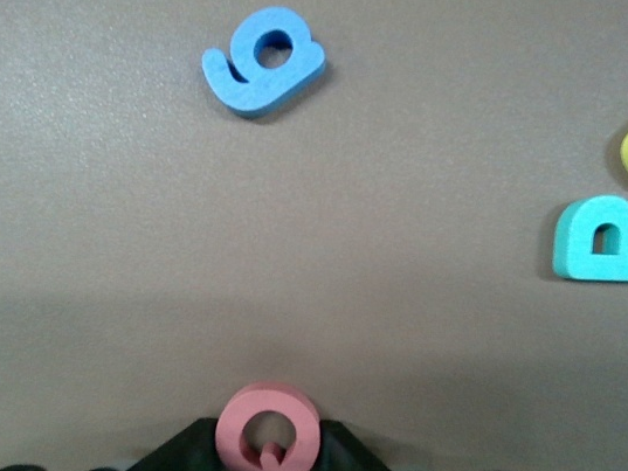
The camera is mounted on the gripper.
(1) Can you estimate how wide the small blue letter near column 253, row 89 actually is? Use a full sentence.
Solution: For the small blue letter near column 253, row 89, the width is 3.2 cm.
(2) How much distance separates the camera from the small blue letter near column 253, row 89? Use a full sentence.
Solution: The range from the camera to the small blue letter near column 253, row 89 is 13.0 cm.
